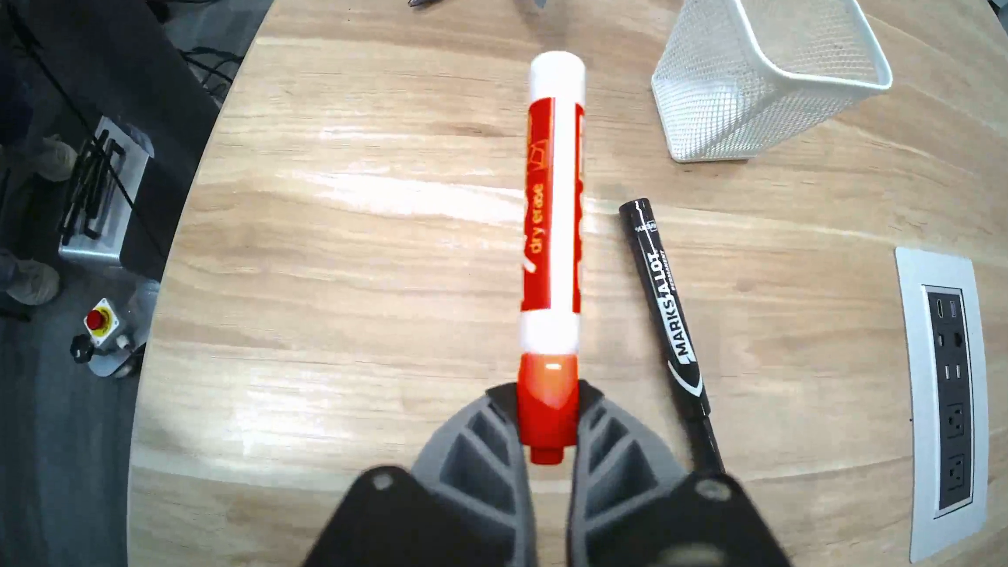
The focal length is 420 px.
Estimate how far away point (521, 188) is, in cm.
25.7
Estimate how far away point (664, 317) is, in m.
0.24
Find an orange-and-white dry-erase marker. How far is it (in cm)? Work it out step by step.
Pixel: (552, 227)
Endpoints: (546, 465), (555, 51)
Size in the image = sqrt((555 - 546)^2 + (465 - 51)^2) = 414 px
Actual size ≈ 11.7 cm
Distance = focal length * actual size / size in the image = 420 * 11.7 / 414 = 11.9 cm
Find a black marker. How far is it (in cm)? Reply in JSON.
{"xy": [664, 305], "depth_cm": 23.7}
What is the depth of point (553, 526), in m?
0.21
